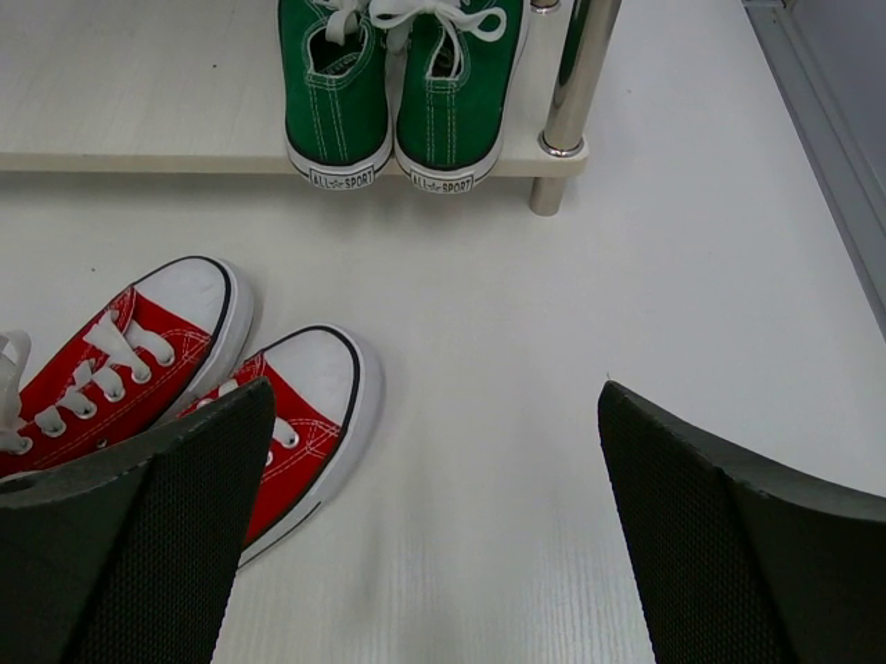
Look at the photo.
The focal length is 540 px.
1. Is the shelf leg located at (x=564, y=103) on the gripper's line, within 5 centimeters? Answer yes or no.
no
